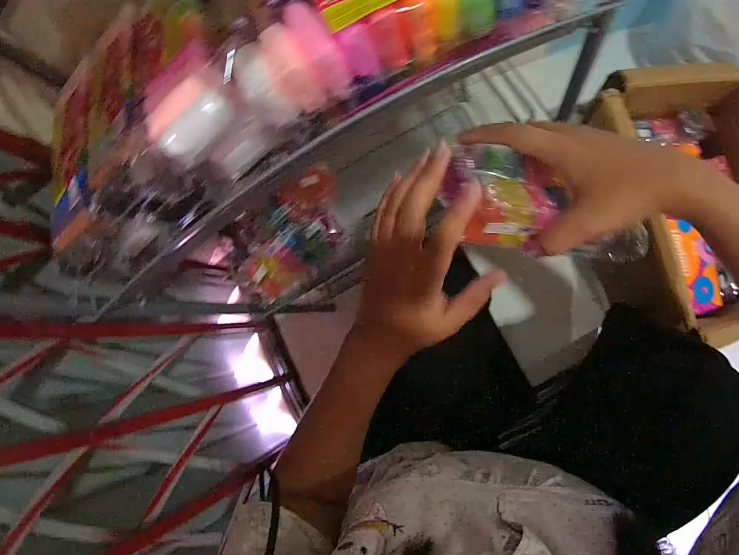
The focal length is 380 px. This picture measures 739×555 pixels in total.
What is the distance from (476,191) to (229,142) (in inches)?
6.11

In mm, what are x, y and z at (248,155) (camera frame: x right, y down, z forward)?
(-81, -77, 230)

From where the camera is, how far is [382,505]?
0.796ft

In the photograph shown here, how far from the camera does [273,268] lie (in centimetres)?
44.6

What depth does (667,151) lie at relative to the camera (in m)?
0.166

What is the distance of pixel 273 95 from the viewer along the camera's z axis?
0.545 ft

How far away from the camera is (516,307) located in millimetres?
606

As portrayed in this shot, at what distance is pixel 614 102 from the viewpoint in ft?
1.237

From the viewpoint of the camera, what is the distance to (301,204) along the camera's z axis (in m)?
0.433

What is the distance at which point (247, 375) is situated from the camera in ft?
2.533

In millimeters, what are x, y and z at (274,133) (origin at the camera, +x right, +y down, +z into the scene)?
(-61, -86, 216)

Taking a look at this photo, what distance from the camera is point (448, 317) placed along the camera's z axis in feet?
0.915

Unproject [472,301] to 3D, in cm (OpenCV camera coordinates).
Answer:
(7.5, 1.8, 27.2)
